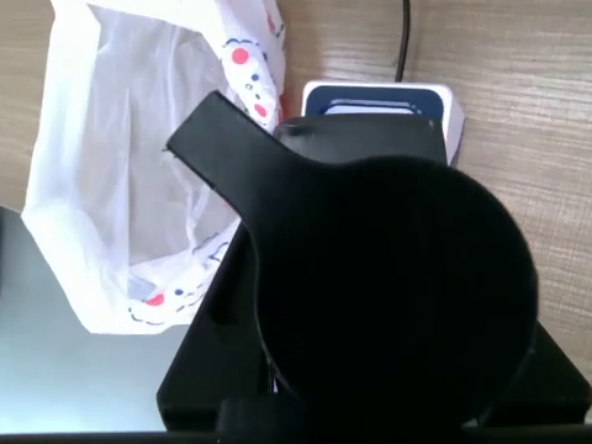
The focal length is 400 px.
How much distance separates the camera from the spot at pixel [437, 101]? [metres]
around 0.228 metres
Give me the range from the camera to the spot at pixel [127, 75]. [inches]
around 15.5 inches
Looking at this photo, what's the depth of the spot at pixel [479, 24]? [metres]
around 0.277 metres
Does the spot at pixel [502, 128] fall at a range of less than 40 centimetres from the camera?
yes
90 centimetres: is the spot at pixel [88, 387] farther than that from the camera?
yes
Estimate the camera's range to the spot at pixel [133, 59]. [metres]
around 0.388 metres
